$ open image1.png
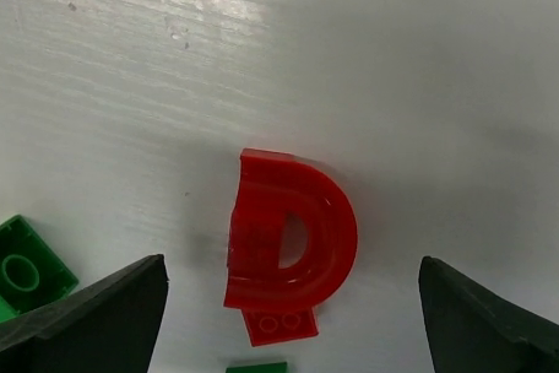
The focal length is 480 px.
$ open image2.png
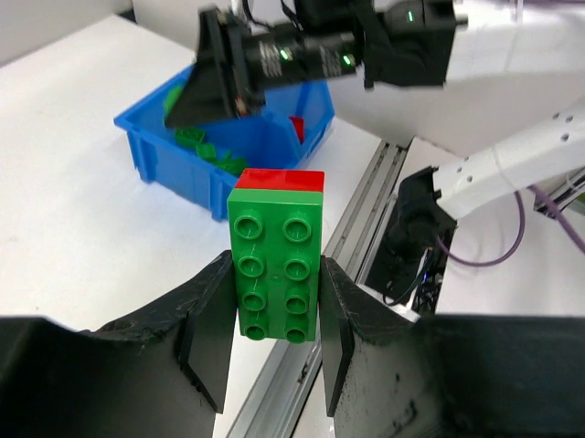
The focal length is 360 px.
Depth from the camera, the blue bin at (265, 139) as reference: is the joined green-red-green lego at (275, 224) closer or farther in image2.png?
closer
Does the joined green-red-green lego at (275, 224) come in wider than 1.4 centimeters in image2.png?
yes
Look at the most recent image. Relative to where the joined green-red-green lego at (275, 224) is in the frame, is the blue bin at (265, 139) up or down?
up
